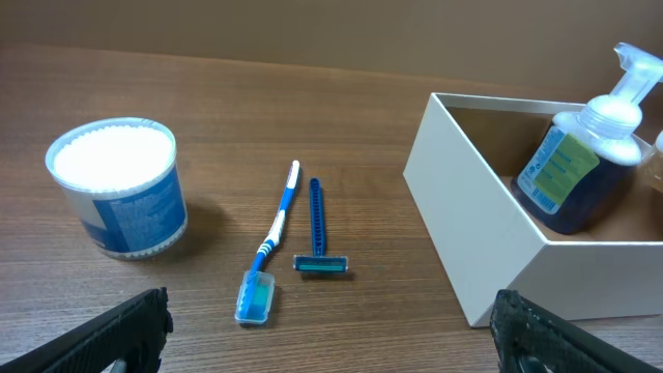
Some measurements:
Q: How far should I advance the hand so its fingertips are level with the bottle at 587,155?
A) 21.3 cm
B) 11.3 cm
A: A) 21.3 cm
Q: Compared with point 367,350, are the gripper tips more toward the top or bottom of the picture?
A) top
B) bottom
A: A) top
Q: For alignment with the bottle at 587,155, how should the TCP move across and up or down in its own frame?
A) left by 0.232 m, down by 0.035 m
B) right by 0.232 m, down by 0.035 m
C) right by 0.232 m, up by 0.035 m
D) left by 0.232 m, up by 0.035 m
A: B) right by 0.232 m, down by 0.035 m
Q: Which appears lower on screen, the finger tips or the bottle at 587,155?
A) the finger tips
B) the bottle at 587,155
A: A) the finger tips
